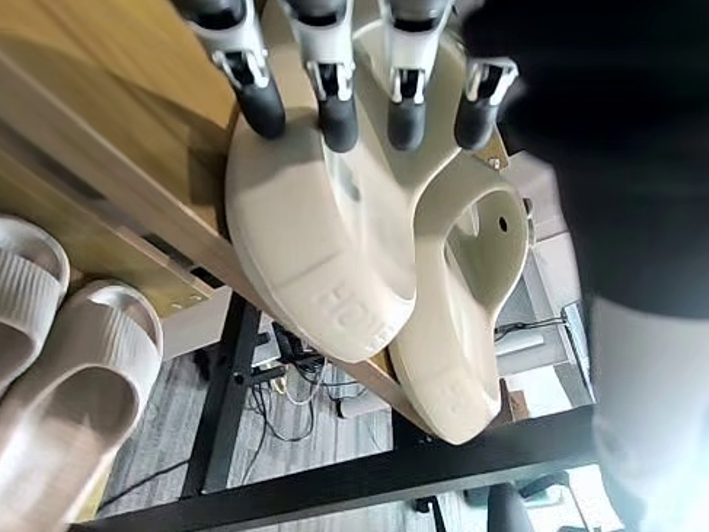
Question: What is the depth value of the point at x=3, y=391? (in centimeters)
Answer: 31.9 cm

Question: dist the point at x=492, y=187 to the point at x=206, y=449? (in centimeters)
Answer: 26.7 cm

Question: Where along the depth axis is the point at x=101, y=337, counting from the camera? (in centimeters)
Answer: 35.5 cm

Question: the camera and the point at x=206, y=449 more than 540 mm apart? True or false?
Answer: false

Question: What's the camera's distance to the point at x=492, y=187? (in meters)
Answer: 0.259 m

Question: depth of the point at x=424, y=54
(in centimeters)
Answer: 10.3 cm

